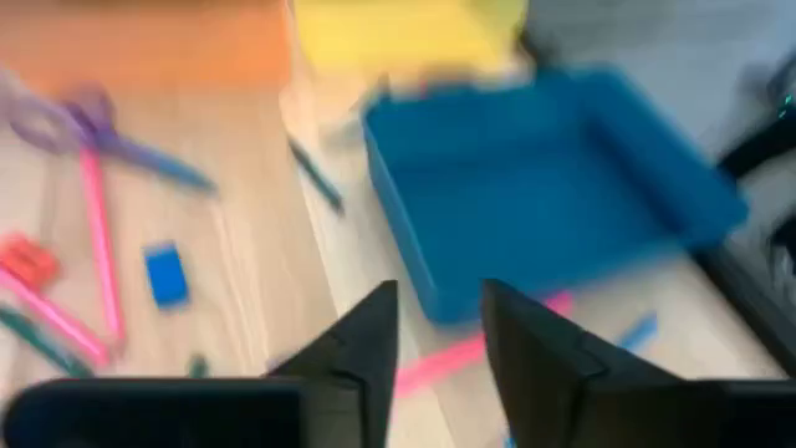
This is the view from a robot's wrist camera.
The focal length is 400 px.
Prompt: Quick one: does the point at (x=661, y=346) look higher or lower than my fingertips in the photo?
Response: Lower.

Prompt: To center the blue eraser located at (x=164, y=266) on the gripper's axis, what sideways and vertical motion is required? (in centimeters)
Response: Left by 17.9 centimeters; down by 7.2 centimeters.

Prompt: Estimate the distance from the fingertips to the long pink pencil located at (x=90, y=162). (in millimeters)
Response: 353 millimeters.

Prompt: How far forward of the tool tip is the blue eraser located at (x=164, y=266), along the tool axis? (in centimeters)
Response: 16.1 centimeters.

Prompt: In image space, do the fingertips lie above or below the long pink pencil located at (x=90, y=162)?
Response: Below.

